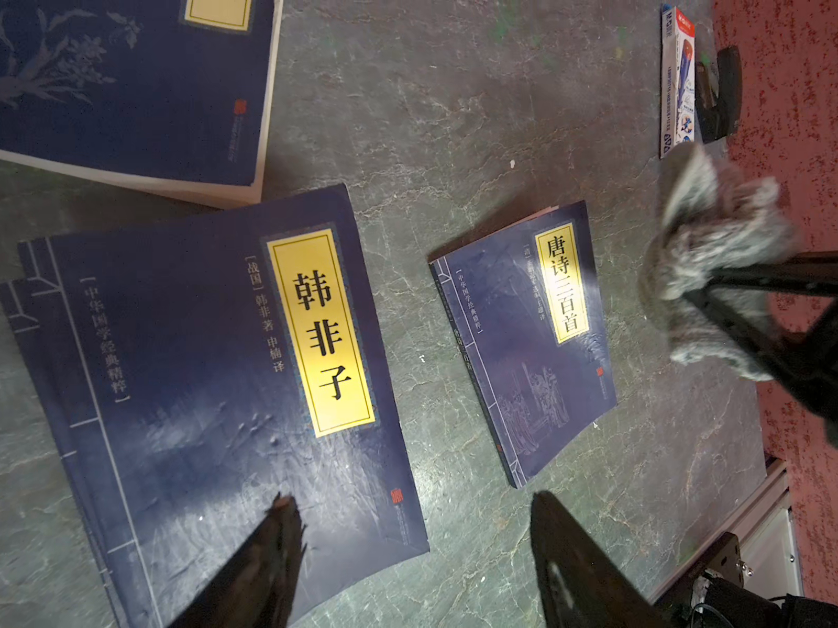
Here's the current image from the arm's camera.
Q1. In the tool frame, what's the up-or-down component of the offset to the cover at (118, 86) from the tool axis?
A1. 10.2 centimeters up.

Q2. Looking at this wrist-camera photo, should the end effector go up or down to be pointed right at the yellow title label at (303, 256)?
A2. Up.

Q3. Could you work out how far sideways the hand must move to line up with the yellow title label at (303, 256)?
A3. 5.1 centimeters to the left.

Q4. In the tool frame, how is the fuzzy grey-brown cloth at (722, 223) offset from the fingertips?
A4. 14.9 centimeters to the right, then 4.6 centimeters up, then 10.9 centimeters forward.

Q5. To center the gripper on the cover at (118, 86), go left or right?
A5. Left.

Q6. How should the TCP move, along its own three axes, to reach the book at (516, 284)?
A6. 8.1 centimeters to the right, then 2.4 centimeters down, then 20.4 centimeters forward.

